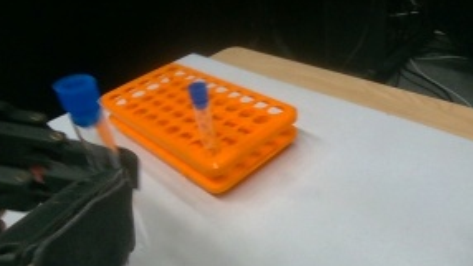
Suppose two copies of the blue cap located at (75,88) slid sideways at the same speed in opposite directions. Which way, right or left, is the one that exits the photo last going?
right
Could the gripper sweep through the whole left half of the photo and hit the blue cap located at (75,88)?
yes
If this photo were placed immediately to the right of another photo, would the orange rack located at (148,104) be closer to the join than to this photo's outer edge?
yes
Would the gripper need to open less wide for the blue cap located at (75,88) than for the orange rack located at (148,104)?
yes
